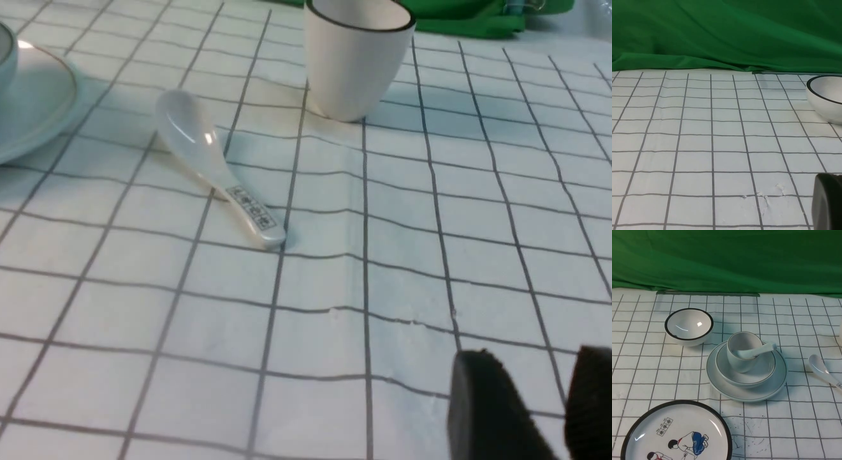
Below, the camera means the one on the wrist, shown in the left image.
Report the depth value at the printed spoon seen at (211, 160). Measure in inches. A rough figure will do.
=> approximately 14 inches
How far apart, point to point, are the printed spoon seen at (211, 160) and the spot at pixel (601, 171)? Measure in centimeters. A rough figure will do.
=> approximately 29 centimeters
